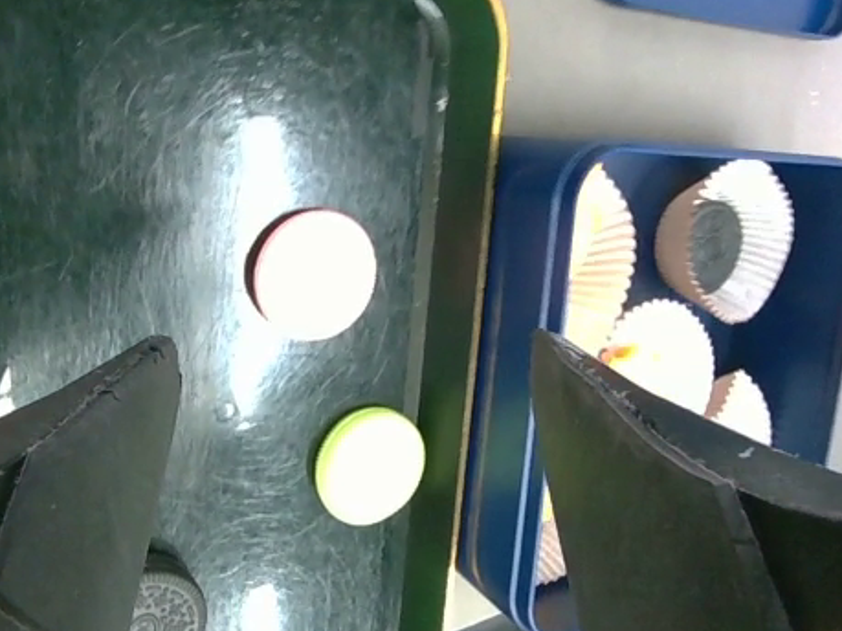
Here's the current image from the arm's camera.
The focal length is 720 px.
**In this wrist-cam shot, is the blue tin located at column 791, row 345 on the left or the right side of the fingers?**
Going by the photo, right.

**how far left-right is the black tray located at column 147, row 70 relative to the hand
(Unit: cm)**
6.1 cm to the left, approximately.

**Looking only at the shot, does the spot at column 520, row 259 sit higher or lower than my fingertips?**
The spot at column 520, row 259 is higher in the shot.

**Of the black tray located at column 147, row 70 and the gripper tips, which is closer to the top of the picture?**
The black tray located at column 147, row 70 is closer to the top edge than the gripper tips.

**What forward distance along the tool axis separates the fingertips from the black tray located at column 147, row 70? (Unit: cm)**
9.8 cm.

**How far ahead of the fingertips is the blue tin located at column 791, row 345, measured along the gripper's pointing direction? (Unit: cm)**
Estimated 10.8 cm.

